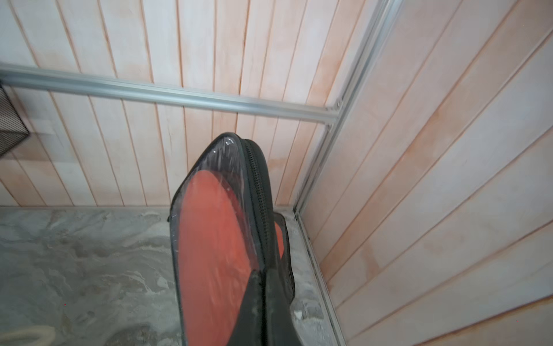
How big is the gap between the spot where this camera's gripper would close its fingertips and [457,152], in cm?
34.3

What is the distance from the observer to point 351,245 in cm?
50.9

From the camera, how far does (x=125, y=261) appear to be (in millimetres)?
522

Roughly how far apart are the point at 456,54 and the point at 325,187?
1.328ft

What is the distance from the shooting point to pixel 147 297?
1.550 feet

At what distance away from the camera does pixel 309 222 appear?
0.708 metres

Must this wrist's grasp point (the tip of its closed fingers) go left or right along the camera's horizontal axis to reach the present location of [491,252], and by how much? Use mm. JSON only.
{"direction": "right", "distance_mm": 289}

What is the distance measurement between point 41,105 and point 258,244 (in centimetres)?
66.6

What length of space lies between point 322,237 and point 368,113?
0.378 meters

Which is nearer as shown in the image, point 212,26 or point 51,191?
point 212,26

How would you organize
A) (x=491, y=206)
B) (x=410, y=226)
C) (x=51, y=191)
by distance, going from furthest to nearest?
(x=51, y=191)
(x=410, y=226)
(x=491, y=206)

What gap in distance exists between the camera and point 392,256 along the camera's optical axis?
1.287ft

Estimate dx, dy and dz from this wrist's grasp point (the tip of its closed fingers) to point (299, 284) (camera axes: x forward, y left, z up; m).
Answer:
(0.467, -0.093, -0.256)

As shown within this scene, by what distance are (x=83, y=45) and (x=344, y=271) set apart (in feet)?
2.602

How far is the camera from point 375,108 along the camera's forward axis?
0.436 metres

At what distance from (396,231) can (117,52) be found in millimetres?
681

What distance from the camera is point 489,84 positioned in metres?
0.250

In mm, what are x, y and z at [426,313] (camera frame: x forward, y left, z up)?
(327, -273, -225)

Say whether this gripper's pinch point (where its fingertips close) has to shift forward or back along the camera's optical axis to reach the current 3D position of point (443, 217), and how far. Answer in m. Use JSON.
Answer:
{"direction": "forward", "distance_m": 0.209}

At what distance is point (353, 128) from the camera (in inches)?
19.85

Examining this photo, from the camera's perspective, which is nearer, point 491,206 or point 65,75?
point 491,206

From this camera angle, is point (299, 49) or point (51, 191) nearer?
point (299, 49)

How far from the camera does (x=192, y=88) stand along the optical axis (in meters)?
0.478

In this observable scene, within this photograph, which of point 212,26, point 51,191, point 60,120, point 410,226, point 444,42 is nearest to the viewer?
point 444,42

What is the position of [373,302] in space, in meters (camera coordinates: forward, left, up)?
(0.432, -0.242, -0.275)

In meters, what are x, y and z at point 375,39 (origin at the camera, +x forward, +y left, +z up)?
(0.417, -0.236, 0.265)

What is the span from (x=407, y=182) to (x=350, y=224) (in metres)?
0.193
